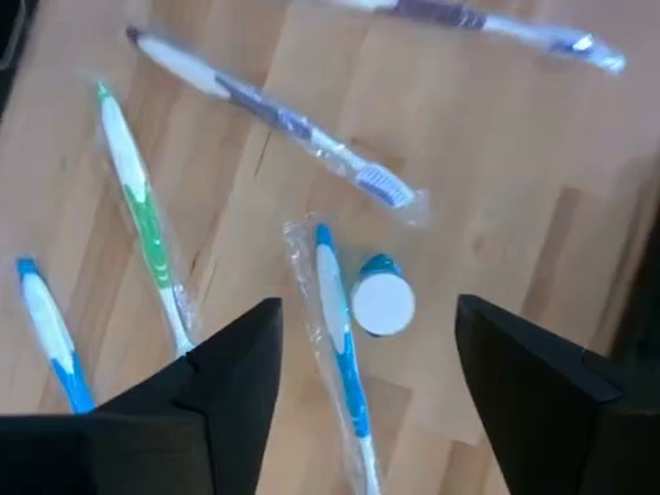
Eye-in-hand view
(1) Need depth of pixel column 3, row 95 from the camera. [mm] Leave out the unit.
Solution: 257
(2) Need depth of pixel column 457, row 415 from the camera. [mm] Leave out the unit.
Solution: 253
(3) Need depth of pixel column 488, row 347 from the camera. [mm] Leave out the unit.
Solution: 89
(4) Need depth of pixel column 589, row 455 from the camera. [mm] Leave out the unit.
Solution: 61
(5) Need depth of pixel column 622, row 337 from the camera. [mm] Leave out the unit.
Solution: 245
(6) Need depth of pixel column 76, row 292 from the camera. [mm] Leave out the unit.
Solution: 258
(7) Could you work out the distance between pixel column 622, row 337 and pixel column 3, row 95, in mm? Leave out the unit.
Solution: 377
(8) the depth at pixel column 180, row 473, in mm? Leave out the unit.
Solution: 50
